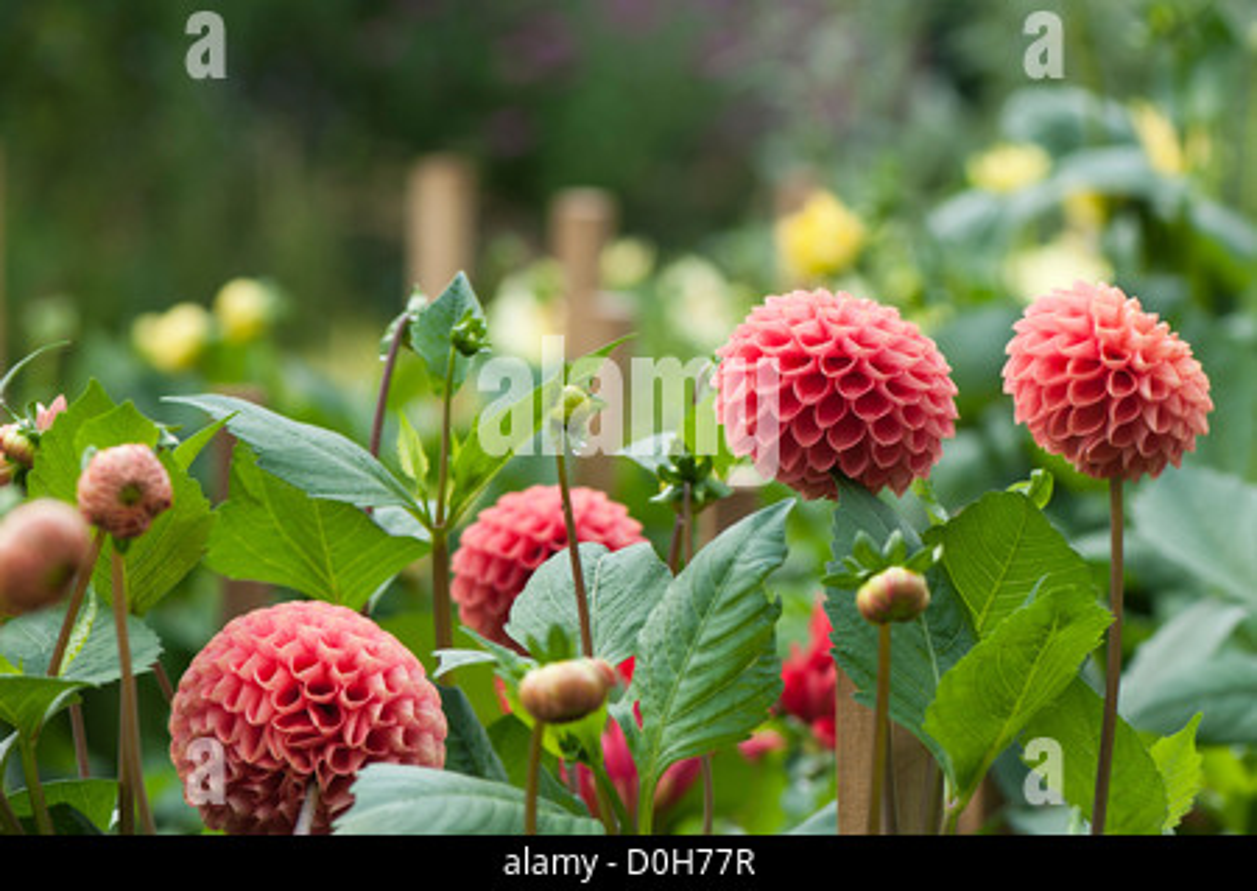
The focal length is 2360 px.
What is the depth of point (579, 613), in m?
0.78
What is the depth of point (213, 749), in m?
0.75
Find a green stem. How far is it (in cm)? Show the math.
Position in the image: (1113, 657)
Edge pixels: (1101, 833), (1118, 479)
Span in pixels = √((1118 − 1101)² + (833 − 479)²) = 354 px
Real span ≈ 11.3 cm
Depth = focal length × real span / span in pixels = 2360 × 11.3 / 354 = 75.3 cm
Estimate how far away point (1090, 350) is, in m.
0.74
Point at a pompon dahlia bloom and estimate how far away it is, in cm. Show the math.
Position in the image: (297, 716)
Edge pixels: (171, 758), (423, 668)
Span in pixels = √((423 − 171)² + (758 − 668)²) = 268 px
Real span ≈ 8.5 cm
Depth = focal length × real span / span in pixels = 2360 × 8.5 / 268 = 74.9 cm
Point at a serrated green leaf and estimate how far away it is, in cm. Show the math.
Position in the image: (710, 649)
Edge pixels: (649, 800), (769, 506)
Span in pixels = √((769 − 649)² + (800 − 506)²) = 318 px
Real span ≈ 9.8 cm
Depth = focal length × real span / span in pixels = 2360 × 9.8 / 318 = 72.7 cm
